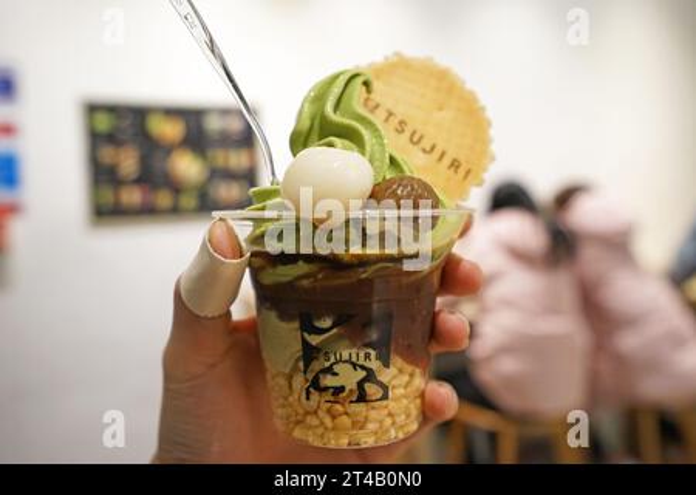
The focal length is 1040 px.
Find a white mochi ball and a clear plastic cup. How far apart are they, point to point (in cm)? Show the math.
White mochi ball: at (328, 177), depth ≈ 35.6 cm
Clear plastic cup: at (350, 328), depth ≈ 38.0 cm
Difference across the image ≈ 5.4 cm
Depth difference = 38.0 − 35.6 = 2.4 cm
Distance = √(difference across the image² + depth difference²) = √(5.4² + 2.4²) = 5.9 cm
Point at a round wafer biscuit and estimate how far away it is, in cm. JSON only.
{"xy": [432, 122], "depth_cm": 41.9}
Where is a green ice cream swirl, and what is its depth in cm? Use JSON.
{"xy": [339, 129], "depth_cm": 40.2}
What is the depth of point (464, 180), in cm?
41.7
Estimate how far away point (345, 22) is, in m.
0.507
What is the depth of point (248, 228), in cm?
38.3
